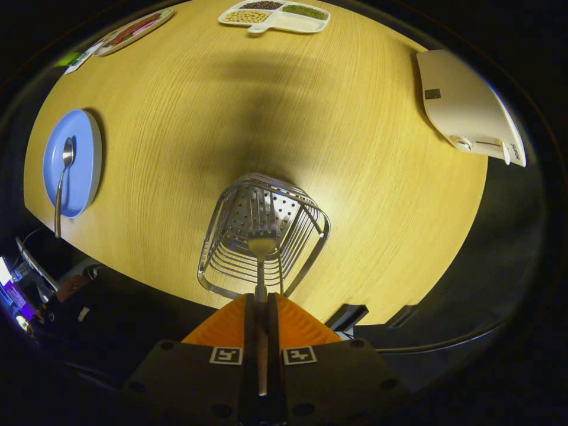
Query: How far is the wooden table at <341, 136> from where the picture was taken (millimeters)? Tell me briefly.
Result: The estimated depth of the wooden table at <341, 136> from the camera is 191 millimeters.
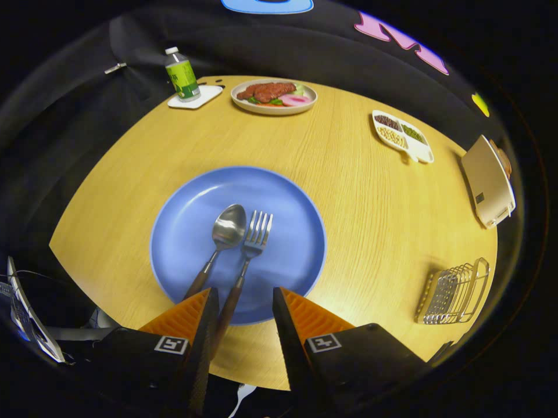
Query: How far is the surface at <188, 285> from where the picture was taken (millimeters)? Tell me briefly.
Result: The estimated depth of the surface at <188, 285> from the camera is 189 millimeters.
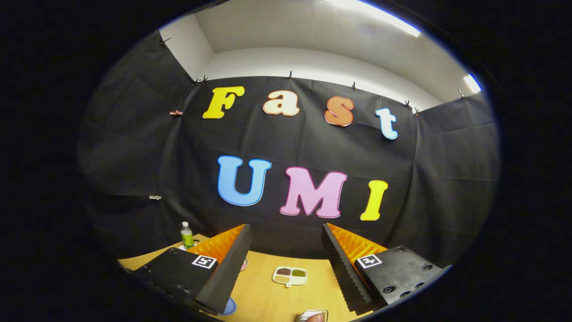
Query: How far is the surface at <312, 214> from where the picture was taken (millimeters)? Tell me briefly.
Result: The estimated depth of the surface at <312, 214> from the camera is 762 millimeters.
